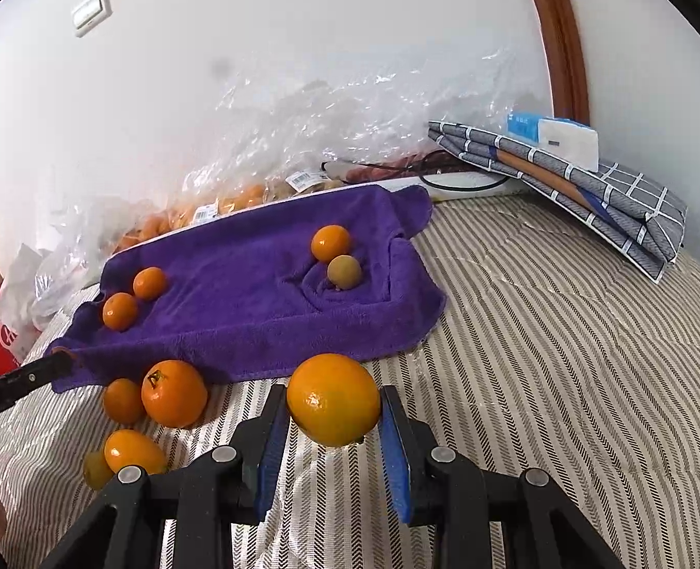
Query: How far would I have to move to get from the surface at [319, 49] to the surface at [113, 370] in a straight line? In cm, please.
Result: 50.3
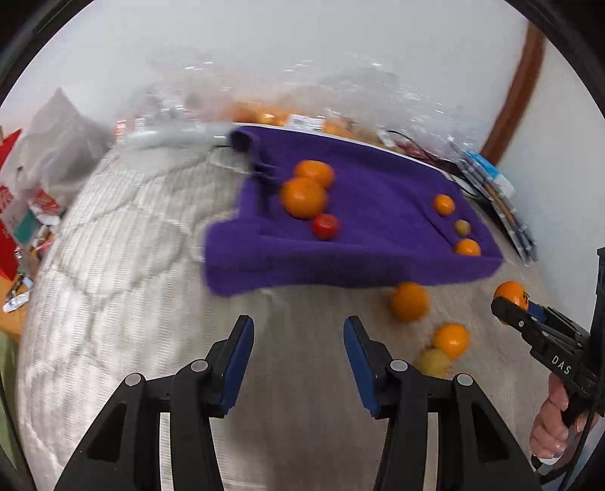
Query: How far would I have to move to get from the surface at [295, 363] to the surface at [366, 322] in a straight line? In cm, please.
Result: 6.5
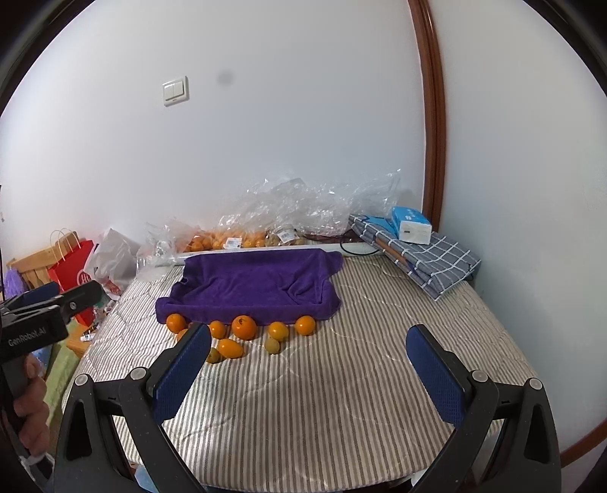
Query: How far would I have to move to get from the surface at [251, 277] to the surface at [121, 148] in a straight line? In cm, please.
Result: 67.0
